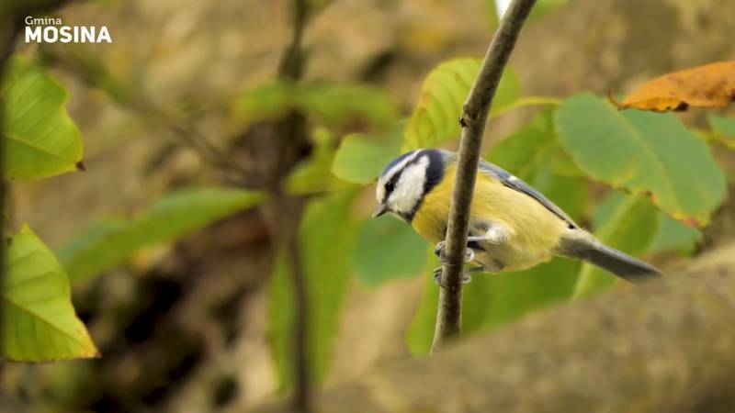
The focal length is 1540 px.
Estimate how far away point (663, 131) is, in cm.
51.7
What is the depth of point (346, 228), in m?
0.694
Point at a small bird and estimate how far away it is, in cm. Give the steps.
Position in the image: (491, 217)
Edges: (378, 179), (654, 275)
Span in pixels = √((654 − 378)² + (275 − 179)²) = 292 px
Physical span ≈ 11.0 cm
Distance = focal length × physical span ÷ span in pixels = 1540 × 11.0 ÷ 292 = 58.0 cm
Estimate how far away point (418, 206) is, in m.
0.570
